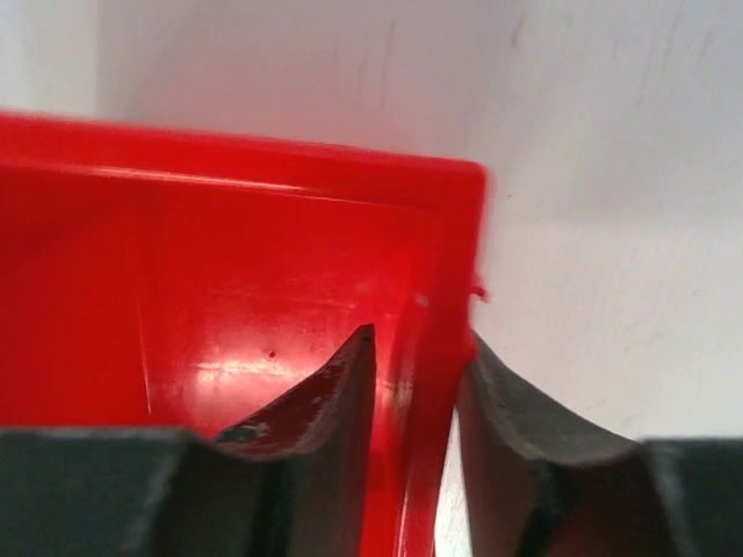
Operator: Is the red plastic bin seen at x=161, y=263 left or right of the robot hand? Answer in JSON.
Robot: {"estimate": "left"}
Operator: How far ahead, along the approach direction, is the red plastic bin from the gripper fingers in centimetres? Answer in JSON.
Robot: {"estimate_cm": 2.5}
